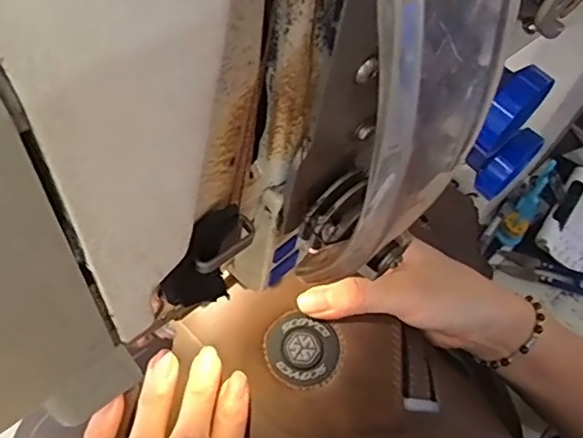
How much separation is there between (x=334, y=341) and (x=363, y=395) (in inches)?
1.23

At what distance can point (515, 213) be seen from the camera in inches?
20.44

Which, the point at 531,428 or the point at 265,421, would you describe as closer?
the point at 265,421

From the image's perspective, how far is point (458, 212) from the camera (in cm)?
43.8

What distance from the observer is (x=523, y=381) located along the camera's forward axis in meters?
0.368

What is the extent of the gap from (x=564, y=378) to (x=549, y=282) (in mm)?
164

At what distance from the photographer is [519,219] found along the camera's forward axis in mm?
515

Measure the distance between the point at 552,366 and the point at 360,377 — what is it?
0.481 ft

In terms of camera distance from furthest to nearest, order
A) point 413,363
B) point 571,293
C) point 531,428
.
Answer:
point 571,293, point 531,428, point 413,363

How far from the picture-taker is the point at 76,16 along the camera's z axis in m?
0.077

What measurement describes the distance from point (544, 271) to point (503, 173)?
0.399 m

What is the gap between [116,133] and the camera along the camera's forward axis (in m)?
0.094

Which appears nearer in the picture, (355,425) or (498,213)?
(355,425)

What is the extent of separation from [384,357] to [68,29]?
25.3 cm

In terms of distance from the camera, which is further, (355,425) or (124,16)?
(355,425)

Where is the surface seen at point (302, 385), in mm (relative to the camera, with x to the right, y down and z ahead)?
(6, 83, 286)

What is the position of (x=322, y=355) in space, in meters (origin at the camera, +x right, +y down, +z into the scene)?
(0.016, 0.070, 0.294)

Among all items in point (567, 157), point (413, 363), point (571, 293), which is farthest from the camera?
point (567, 157)

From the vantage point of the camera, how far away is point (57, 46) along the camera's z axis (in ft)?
0.253

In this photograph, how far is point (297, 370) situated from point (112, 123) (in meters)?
0.220

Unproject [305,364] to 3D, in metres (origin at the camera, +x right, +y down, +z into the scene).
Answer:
(0.008, 0.074, 0.291)

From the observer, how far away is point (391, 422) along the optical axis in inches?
10.98

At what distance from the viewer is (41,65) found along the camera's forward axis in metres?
0.077
